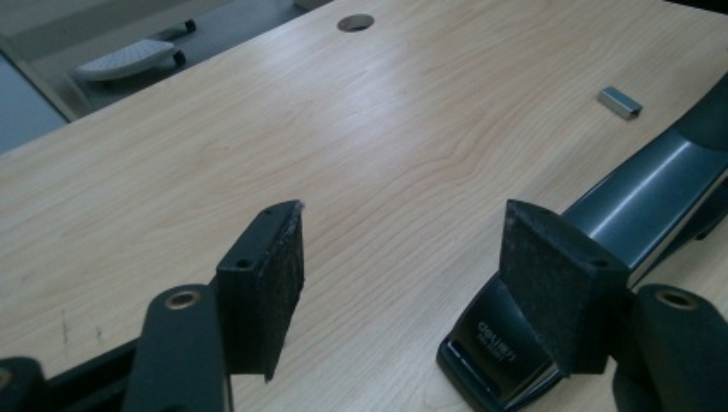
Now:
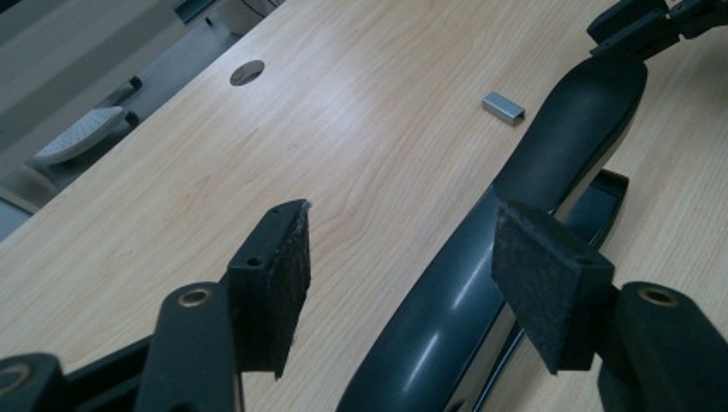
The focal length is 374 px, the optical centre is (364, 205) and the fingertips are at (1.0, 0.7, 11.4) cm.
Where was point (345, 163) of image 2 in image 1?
[456, 117]
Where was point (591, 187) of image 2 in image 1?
[722, 187]
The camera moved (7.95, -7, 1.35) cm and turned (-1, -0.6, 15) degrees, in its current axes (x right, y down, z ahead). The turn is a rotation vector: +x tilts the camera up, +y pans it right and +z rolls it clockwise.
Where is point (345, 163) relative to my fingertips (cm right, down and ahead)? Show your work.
Match in image 1: (456, 117)
Lens distortion: small
Corrected for the turn = (456, 117) rotated by (1, 0.6, -15) degrees = (434, 88)
Shift in x = 434 - 345 = 89 px
Pixels from centre = 434 - 364 = 70 px
Depth = (focal length * move right - pixels from centre * move ahead) / shift = (374 * 7.95 - 70 * 1.35) / 89 = (2973.3 - 94.5) / 89 = 2878.8 / 89 = 32.3 cm
Right of the camera = (x - centre x) * depth / focal length = (345 - 364) * 32.3 / 374 = -1.6 cm
Down from the camera = (y - centre y) * depth / focal length = (163 - 205) * 32.3 / 374 = -3.6 cm
From the fingertips = (right, down, depth) - fingertips = (-1.6, -3.6, 32.3) - (1.0, 0.7, 11.4) = (-2.6, -4.3, 20.9) cm
Is that point where the fingertips would close? no
